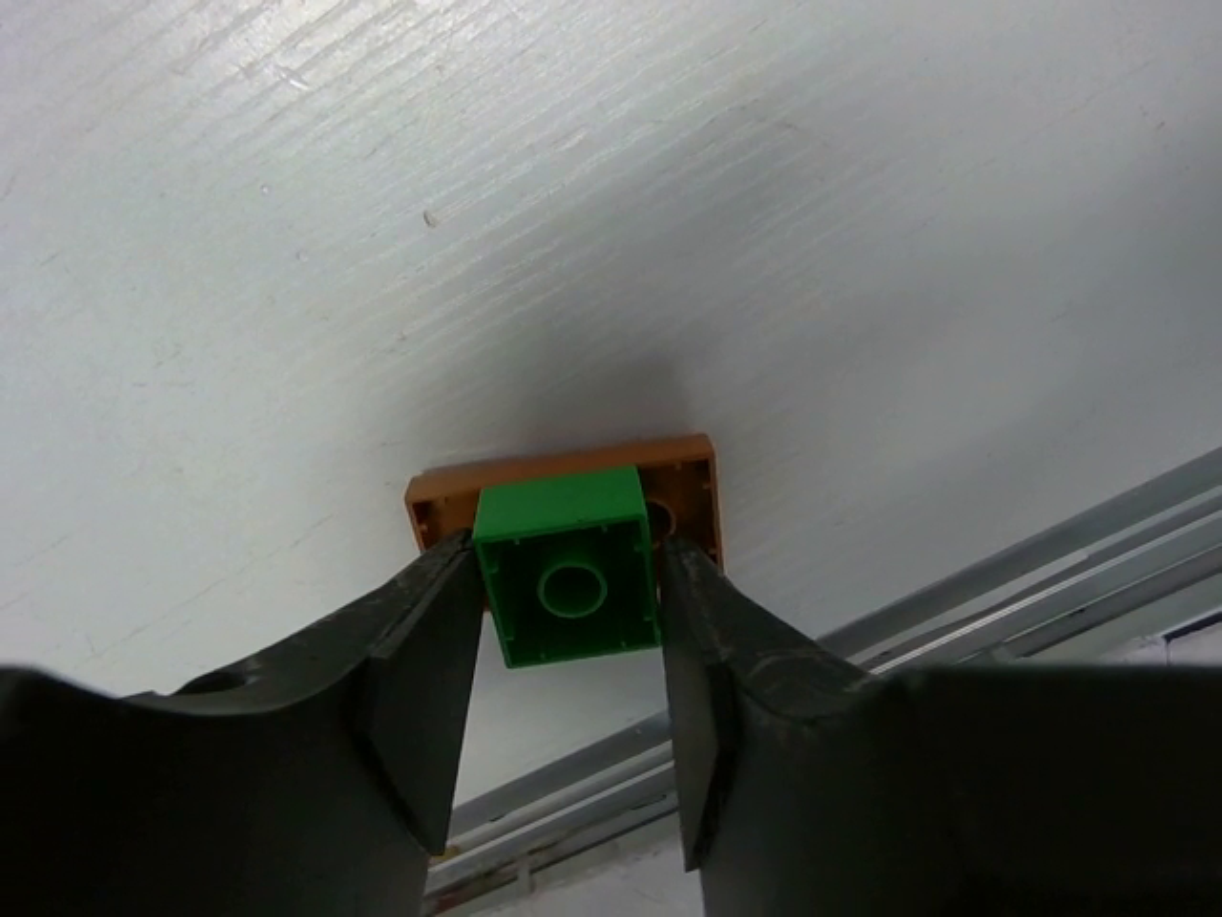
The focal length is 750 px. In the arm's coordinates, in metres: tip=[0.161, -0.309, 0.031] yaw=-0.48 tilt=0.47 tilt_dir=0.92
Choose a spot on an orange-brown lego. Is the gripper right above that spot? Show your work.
Orange-brown lego: pixel (676, 469)
Going straight down, the gripper lands at: (569, 549)
Gap right in the picture ≈ 0.023 m
Gap up in the picture ≈ 0.012 m
Picture right, in the arm's axes = (cos(yaw), sin(yaw)) = (cos(-0.48), sin(-0.48)) = (0.887, -0.462)
Picture up, in the arm's axes = (-sin(yaw), cos(yaw)) = (0.462, 0.887)
Move = gap right × picture right + gap up × picture up = 0.023 × (0.887, -0.462) + 0.012 × (0.462, 0.887) = (0.026, 0.000) m
Target = tip + move = (0.161, -0.309) + (0.026, 0.000) = (0.187, -0.309) m
Length of the move = √(0.026² + 0.000²) = 0.026 m
Lined up (within 0.02 m)? 0.026 ≥ 0.02, so no
